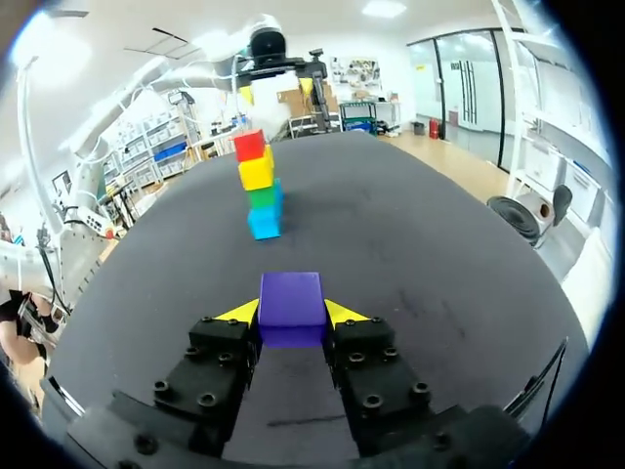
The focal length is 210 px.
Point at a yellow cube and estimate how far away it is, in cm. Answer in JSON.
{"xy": [255, 171], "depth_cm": 21.7}
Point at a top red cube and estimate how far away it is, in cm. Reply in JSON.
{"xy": [250, 142], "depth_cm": 21.2}
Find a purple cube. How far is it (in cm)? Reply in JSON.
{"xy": [291, 307], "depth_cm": 9.2}
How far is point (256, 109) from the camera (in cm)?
367.0
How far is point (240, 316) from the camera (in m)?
0.086
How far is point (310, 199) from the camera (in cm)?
31.1
